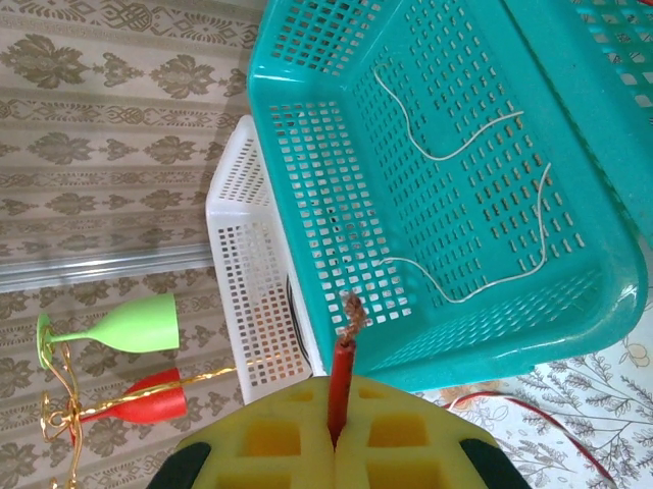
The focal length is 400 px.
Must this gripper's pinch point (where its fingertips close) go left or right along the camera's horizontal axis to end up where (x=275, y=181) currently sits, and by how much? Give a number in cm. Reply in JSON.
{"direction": "left", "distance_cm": 5.4}

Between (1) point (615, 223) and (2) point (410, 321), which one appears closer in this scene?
(1) point (615, 223)

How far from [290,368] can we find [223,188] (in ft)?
0.935

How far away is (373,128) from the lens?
416 mm

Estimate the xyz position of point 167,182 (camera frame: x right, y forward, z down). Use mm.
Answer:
(-265, 651, -101)

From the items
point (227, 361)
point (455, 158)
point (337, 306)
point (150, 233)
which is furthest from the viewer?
point (227, 361)

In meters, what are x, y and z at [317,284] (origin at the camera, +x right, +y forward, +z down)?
(-0.011, 0.366, 0.037)

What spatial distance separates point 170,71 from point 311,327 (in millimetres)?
331

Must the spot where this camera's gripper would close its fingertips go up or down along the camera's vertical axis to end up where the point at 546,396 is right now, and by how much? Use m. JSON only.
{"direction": "down", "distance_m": 0.075}

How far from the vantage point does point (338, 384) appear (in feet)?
0.229

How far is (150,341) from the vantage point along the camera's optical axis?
0.556 metres

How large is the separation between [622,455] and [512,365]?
0.136 meters

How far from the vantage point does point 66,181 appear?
0.570 meters

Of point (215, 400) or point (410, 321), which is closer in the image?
point (410, 321)

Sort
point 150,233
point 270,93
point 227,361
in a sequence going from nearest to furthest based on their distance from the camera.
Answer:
1. point 270,93
2. point 150,233
3. point 227,361

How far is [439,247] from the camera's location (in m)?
0.355

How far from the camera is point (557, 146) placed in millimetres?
158

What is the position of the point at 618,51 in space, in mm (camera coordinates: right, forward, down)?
(115, 156, -77)

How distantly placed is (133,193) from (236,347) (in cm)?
30.5

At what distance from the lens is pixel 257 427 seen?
0.071m

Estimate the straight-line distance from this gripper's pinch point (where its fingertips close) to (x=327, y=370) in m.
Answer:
0.262

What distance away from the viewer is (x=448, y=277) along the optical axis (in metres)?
0.353

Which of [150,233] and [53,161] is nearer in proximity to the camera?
[53,161]

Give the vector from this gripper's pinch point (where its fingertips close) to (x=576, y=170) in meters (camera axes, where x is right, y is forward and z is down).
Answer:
(0.095, 0.059, -0.064)

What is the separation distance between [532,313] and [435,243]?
148 millimetres

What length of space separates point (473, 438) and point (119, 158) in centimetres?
61.1

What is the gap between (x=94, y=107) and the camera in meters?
0.465
